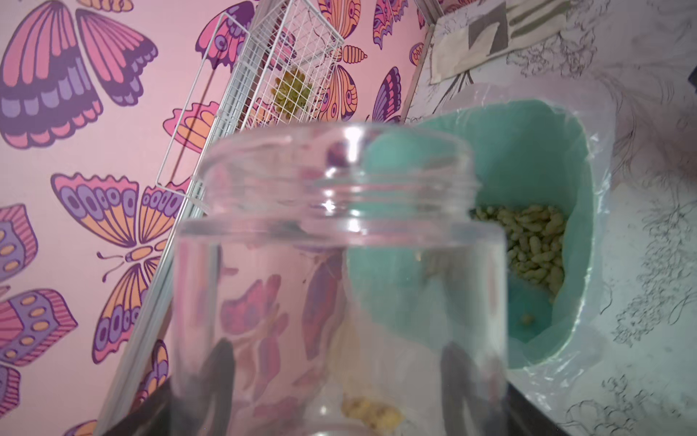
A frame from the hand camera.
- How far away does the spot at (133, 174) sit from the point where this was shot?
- About 36.3cm from the camera.
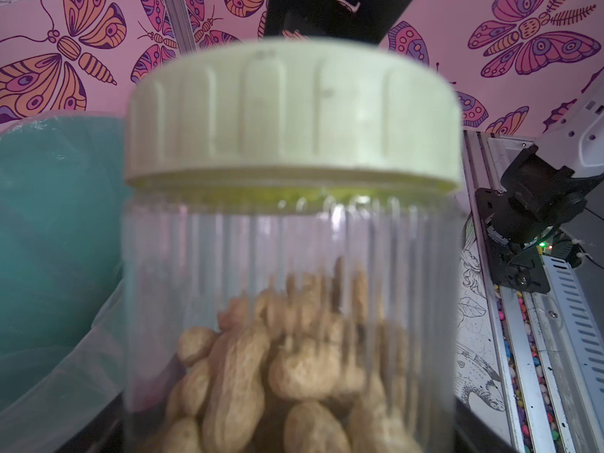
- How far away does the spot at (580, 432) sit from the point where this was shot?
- About 30.5cm from the camera.
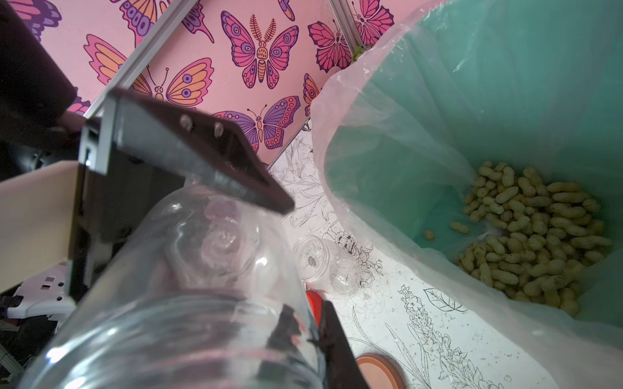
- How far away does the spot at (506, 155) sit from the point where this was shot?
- About 29.4cm from the camera.
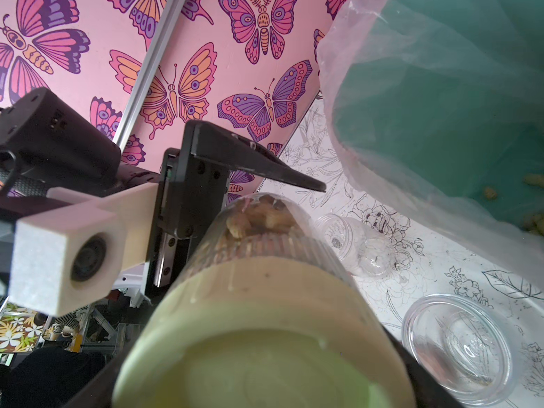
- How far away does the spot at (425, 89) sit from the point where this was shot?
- About 19.7cm from the camera.
